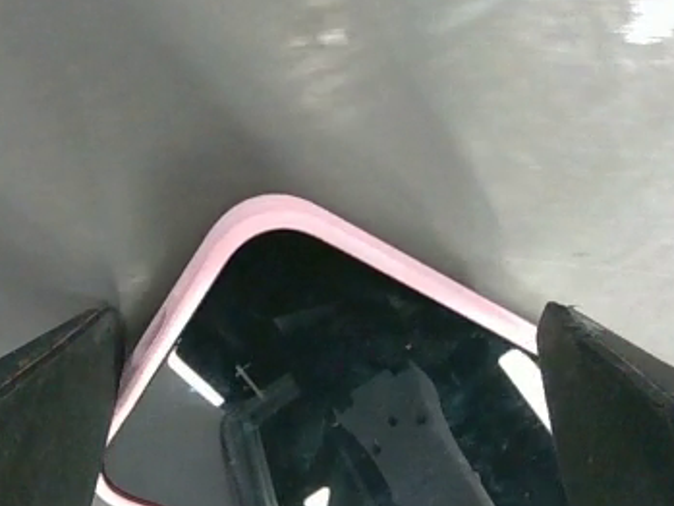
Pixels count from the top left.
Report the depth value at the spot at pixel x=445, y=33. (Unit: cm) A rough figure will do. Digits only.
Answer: 14
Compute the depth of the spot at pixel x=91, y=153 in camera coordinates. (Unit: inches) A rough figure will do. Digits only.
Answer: 5
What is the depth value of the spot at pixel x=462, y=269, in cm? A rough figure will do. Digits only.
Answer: 16
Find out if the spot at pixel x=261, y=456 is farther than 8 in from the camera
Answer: No.
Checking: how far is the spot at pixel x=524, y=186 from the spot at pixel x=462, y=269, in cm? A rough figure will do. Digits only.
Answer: 2
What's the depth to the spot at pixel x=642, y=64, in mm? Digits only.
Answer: 149
